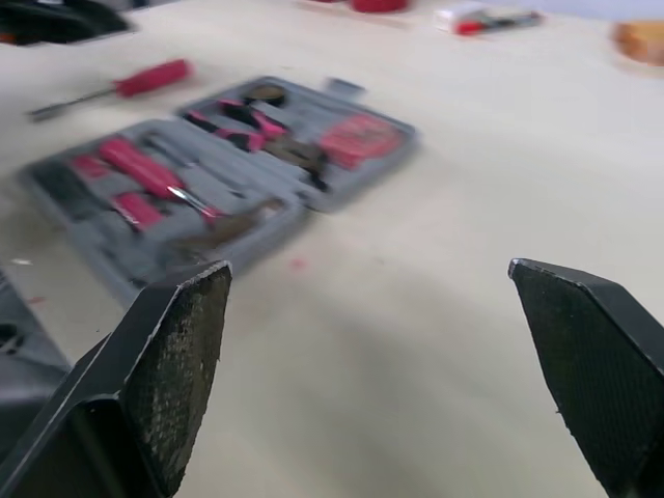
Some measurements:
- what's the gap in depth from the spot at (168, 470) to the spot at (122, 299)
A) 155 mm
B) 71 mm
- A
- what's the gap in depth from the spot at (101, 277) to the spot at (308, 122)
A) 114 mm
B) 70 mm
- A
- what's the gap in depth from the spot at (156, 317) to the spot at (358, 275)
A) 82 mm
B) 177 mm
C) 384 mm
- B
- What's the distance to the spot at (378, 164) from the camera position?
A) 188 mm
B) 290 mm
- B
